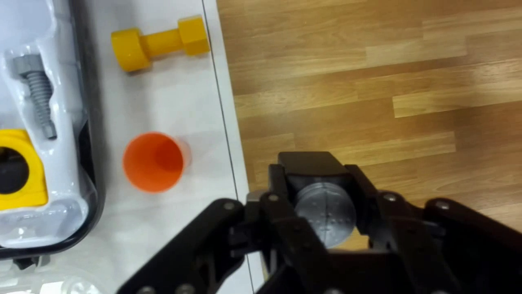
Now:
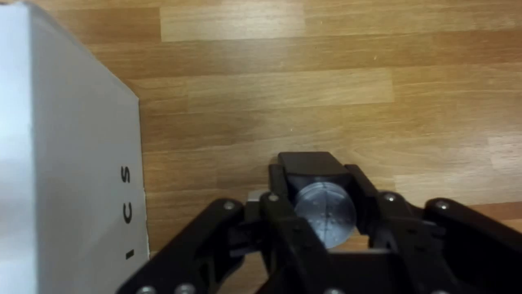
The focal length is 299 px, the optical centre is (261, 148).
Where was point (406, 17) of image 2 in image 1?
out of view
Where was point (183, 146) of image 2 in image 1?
[245, 35]
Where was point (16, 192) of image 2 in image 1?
[215, 32]
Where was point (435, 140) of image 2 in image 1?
[392, 23]
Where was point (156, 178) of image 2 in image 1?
[232, 54]
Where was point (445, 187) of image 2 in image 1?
[397, 52]
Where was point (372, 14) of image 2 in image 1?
out of view
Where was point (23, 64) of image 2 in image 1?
out of view
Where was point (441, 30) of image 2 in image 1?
out of view
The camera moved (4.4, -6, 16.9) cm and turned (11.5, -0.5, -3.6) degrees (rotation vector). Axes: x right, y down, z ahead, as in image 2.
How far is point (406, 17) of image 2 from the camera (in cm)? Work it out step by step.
Match in image 1: out of view, so can't triangulate
Estimated depth ≈ 23.0 cm
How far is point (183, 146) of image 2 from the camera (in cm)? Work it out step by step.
Match in image 1: (245, 35)
Lens distortion: small
Without the rotation = (245, 35) rotated by (-11.5, 0.5, 3.6) degrees = (253, 99)
Parallax in x = 253 - 183 = 70 px
Pixels from centre = 253 - 261 = -8 px
Depth = (focal length · move right - pixels from centre · move ahead) / parallax = (299 · 4.4 - (-8) · 16.9) / 70 = (1315.6 - (-135.2)) / 70 = 1450.8 / 70 = 20.7 cm
